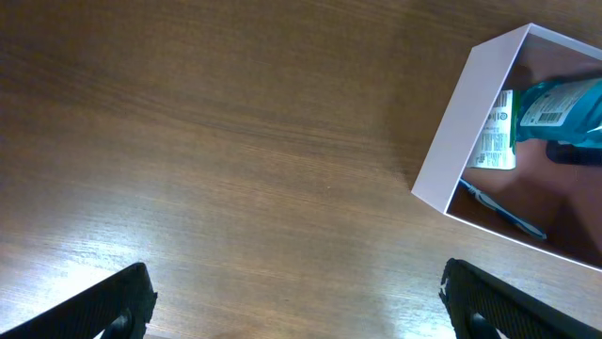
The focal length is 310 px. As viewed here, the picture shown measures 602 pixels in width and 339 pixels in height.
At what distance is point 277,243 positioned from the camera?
405 mm

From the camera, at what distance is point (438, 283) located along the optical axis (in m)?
0.411

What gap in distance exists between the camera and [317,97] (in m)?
0.376

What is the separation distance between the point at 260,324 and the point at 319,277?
0.356 ft

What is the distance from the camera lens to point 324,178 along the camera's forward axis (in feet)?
1.283

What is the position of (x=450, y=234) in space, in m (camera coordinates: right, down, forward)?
(0.195, 0.085, 0.400)

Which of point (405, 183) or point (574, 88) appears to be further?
point (405, 183)

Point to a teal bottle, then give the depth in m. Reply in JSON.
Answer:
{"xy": [565, 105], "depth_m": 0.291}

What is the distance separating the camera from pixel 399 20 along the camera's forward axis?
0.361 metres

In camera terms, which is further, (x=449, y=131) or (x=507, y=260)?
(x=507, y=260)

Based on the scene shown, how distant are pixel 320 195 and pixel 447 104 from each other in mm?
194

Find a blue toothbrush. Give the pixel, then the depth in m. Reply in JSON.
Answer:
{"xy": [503, 212], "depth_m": 0.392}

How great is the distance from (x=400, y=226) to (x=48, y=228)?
46.9 centimetres

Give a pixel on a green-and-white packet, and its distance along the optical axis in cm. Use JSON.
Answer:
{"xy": [496, 132], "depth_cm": 33.9}

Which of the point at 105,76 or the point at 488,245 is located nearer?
the point at 105,76

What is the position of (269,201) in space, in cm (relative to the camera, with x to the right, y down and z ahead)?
(-4.3, 4.1, 39.6)

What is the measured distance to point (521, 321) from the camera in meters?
0.064

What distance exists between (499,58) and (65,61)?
1.618 ft

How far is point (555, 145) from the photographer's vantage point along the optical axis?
0.371 m

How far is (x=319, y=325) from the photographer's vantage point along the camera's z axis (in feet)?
1.387
